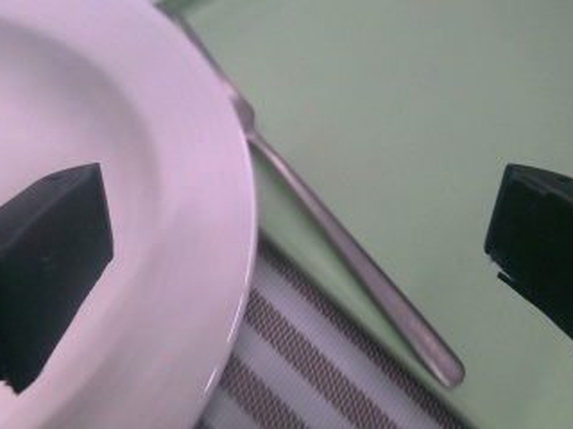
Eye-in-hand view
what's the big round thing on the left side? a white plate
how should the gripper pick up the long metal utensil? close the fingers across the exposed handle, and watch that the part by the rim doesn't catch as you lift.
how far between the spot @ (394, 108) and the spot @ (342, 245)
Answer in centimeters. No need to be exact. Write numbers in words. Eight centimetres
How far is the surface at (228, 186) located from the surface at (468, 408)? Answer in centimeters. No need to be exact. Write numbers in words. Thirteen centimetres
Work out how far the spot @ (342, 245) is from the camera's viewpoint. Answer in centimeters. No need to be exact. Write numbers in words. Sixteen centimetres
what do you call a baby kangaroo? a joey
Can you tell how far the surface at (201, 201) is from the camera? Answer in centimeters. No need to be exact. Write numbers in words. Thirteen centimetres
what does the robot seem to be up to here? it looks like it's setting or clearing a place at a table.
